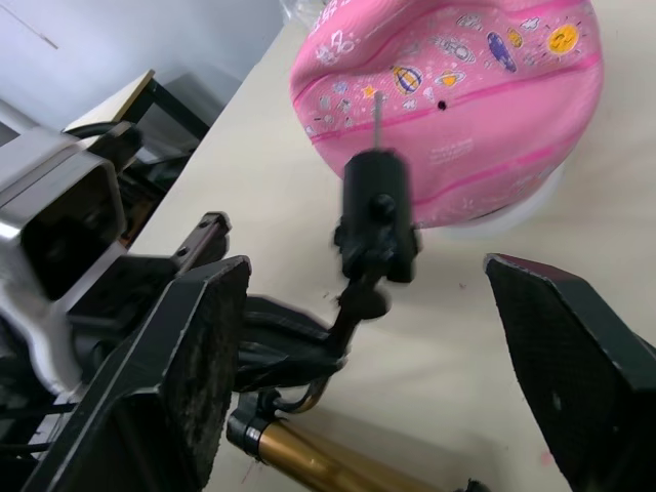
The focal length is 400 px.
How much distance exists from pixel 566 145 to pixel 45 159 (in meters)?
0.237

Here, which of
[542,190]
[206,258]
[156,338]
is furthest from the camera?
[542,190]

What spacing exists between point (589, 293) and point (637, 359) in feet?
0.047

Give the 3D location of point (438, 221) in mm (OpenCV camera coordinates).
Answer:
(70, -14, 256)

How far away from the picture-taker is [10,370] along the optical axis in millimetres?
173

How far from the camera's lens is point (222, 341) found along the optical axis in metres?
0.081

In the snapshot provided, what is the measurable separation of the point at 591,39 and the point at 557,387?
188 millimetres

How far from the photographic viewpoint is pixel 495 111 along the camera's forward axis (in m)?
0.229

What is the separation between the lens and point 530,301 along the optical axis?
0.081 meters

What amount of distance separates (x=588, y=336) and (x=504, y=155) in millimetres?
187

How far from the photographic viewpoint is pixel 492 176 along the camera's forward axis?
0.234 m

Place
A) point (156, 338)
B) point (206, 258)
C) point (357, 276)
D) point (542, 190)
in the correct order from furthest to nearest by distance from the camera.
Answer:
point (542, 190)
point (206, 258)
point (357, 276)
point (156, 338)

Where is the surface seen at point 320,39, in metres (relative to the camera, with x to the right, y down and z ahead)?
(-0.005, -0.129, 0.252)

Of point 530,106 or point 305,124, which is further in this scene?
point 305,124

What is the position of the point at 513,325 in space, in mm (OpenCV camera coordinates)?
(42, 19, 90)

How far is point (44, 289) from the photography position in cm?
14.6

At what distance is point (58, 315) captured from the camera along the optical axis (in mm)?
157

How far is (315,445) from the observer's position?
213mm

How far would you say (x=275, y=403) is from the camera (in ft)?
0.743

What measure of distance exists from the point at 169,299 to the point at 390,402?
21.2cm

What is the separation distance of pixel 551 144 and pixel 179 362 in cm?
21.6

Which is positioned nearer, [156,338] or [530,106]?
[156,338]
